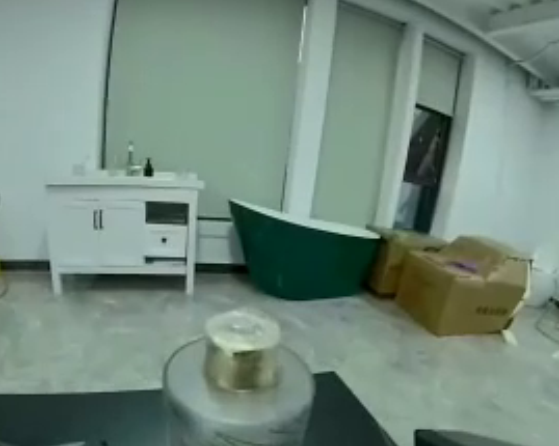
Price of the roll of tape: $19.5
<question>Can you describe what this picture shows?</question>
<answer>A bright room with a white vanity, a dark green bathtub and cardboard boxes along the walls, with a roll of shiny tape on a rounded, silvery object in the foreground.</answer>
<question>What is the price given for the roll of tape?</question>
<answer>The roll of tape is priced at $19.5.</answer>
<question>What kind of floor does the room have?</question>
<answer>A grey, mottled hard floor</answer>
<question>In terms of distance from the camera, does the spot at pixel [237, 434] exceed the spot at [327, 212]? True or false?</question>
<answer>False.</answer>
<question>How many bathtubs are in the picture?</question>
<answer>One</answer>
